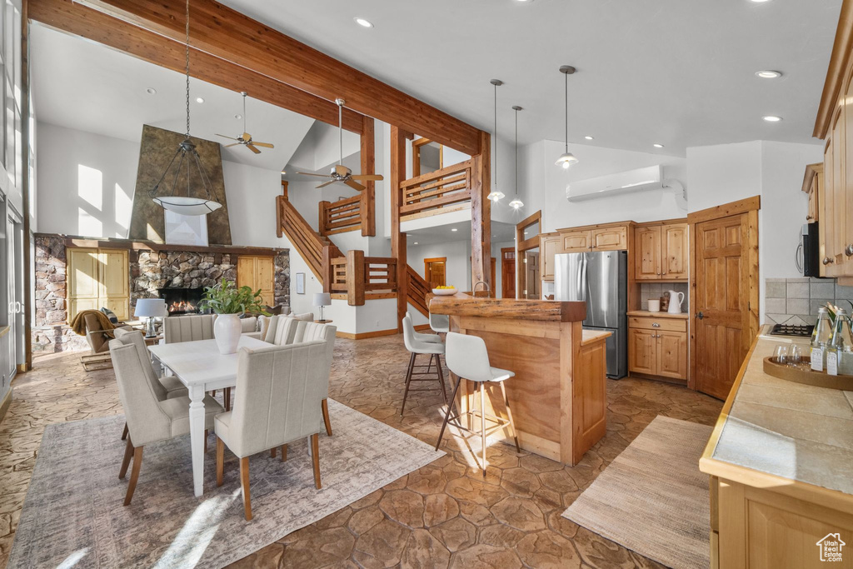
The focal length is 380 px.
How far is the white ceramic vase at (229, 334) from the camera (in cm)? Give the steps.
Edge pixels: (227, 313), (227, 354)
True span: about 31.7 cm
Apparent span = 354 - 313 = 41 px
Distance = focal length * true span / apparent span = 380 * 31.7 / 41 = 293.8 cm
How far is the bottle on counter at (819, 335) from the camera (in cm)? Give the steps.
Edge pixels: (826, 308), (813, 370)
True span: about 31.8 cm
Apparent span = sqrt((826 - 813)^2 + (370 - 308)^2) = 63 px
Distance = focal length * true span / apparent span = 380 * 31.8 / 63 = 191.8 cm
